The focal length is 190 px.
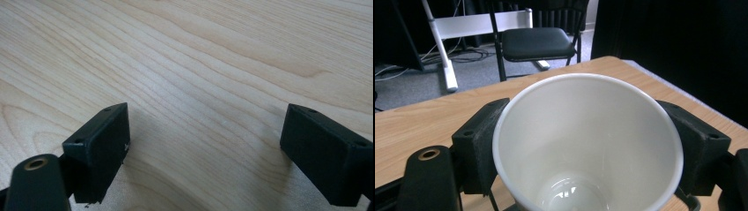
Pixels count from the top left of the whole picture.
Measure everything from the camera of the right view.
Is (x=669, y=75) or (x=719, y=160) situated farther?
(x=669, y=75)

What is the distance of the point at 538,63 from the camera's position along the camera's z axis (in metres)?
1.693

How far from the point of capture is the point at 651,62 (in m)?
1.160

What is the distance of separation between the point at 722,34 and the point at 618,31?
0.543 meters

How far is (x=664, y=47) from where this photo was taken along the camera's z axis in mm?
1064

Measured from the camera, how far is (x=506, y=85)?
385mm

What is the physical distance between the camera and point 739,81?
81.8 centimetres

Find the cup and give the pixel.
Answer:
[586, 145]

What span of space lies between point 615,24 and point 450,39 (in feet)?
4.866

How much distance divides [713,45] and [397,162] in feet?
3.779

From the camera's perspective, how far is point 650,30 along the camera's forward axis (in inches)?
43.69

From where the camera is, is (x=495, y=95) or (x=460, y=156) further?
(x=495, y=95)

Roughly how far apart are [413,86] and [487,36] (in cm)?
84.0

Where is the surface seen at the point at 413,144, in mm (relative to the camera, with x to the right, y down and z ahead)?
(-206, 54, 264)

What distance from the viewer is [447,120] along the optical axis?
0.303 m

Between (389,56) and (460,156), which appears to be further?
(389,56)

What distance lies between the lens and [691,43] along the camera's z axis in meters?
0.939

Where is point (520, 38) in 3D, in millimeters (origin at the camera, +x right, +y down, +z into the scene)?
(-224, -363, 1034)
